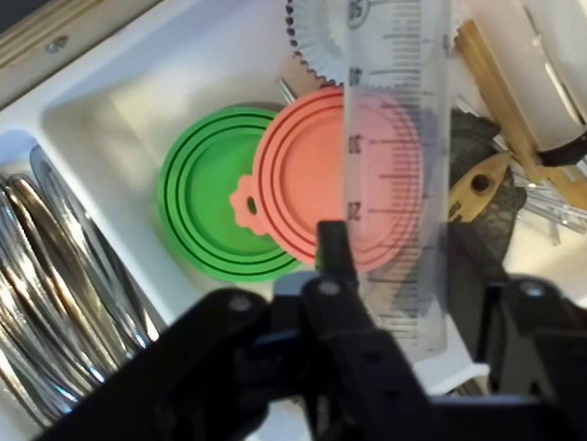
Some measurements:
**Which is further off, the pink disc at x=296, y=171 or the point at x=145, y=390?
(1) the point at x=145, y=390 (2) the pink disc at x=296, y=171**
(2)

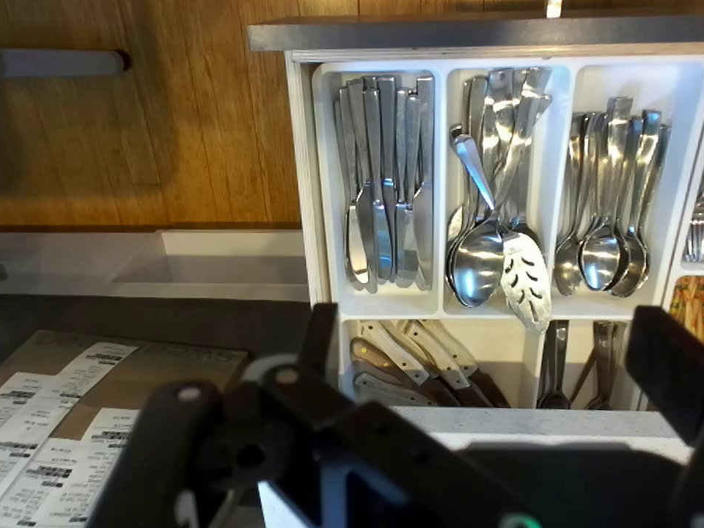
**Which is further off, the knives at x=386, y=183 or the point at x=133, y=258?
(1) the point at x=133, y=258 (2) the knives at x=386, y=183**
(1)

